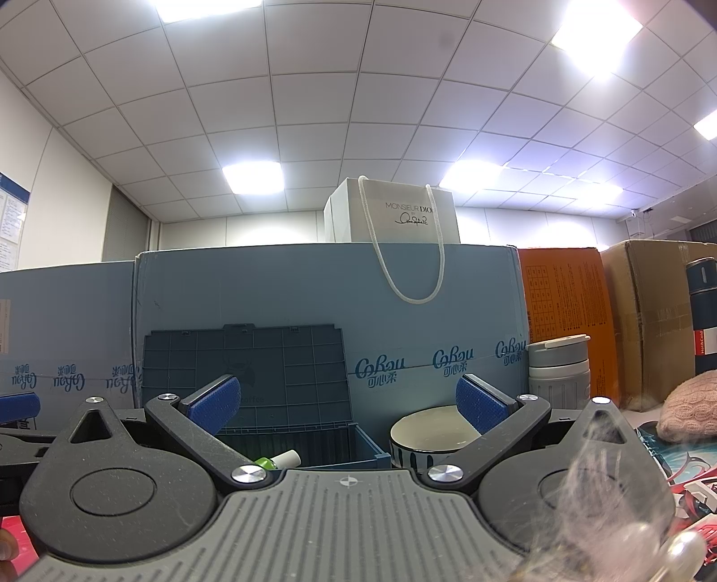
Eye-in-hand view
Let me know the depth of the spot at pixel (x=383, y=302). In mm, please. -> 347 millimetres
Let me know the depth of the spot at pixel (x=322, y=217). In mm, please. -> 4126 millimetres
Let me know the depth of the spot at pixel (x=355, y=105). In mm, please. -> 2240 millimetres
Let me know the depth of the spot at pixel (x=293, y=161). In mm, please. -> 3000 millimetres
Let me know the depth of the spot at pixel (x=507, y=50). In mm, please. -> 1563 millimetres
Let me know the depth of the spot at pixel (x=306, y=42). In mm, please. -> 1569 millimetres
